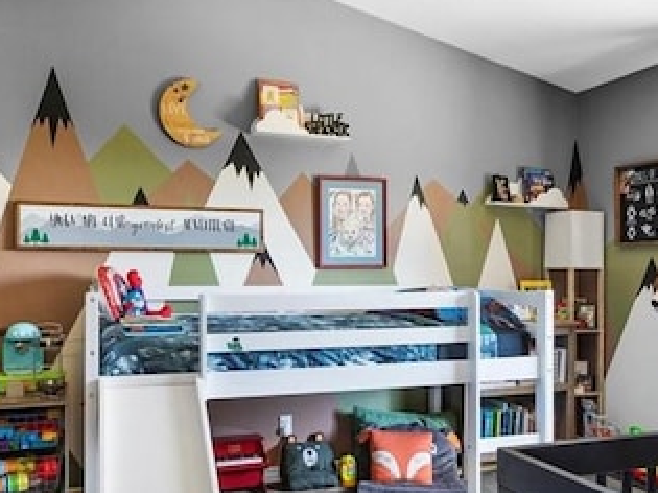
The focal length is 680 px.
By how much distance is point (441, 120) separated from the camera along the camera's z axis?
407 cm

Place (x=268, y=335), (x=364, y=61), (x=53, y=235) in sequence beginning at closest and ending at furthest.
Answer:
(x=268, y=335) < (x=53, y=235) < (x=364, y=61)

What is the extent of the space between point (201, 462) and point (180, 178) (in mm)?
1720

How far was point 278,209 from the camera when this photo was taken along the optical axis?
3731 millimetres

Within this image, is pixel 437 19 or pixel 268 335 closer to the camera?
pixel 268 335

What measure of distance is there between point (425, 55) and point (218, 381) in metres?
2.44

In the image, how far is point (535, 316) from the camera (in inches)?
122

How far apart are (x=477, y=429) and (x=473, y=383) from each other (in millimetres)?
201

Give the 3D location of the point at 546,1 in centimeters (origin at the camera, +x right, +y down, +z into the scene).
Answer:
(106, -119, 333)

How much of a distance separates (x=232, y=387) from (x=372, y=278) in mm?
1521

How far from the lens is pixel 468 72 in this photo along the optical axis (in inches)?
163

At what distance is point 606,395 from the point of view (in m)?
4.06

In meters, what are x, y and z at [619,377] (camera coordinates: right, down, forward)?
(1.70, 0.77, 3.96)

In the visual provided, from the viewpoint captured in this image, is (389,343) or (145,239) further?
(145,239)

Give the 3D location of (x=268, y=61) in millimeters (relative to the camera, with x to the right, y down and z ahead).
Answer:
(-332, -1009, 3724)

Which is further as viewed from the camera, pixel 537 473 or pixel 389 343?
pixel 389 343

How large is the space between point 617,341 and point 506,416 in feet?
2.90

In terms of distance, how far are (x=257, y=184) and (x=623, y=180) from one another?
212 centimetres

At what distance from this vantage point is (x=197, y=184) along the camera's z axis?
3575mm

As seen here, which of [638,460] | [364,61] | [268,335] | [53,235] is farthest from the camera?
[364,61]

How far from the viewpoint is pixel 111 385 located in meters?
2.47

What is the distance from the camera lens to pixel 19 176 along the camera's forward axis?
3.31 meters

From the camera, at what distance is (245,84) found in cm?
368
